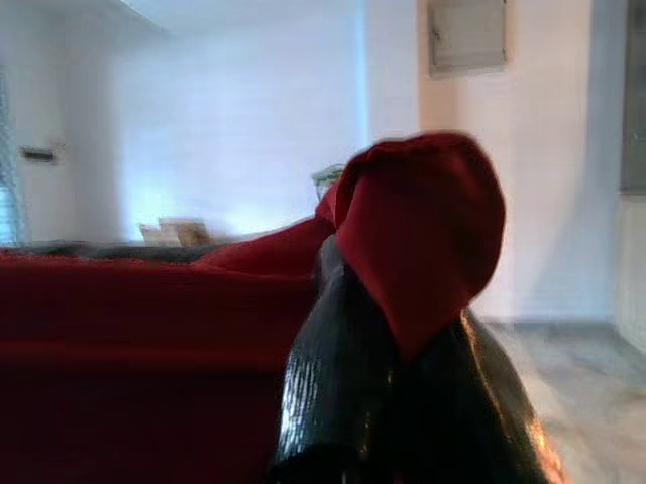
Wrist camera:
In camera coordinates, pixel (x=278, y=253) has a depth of 10.5 centimetres.
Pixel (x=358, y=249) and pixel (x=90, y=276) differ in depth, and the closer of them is pixel (x=358, y=249).
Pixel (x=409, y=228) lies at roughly 6.3 centimetres from the camera.
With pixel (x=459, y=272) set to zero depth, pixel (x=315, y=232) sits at 4.2 centimetres.
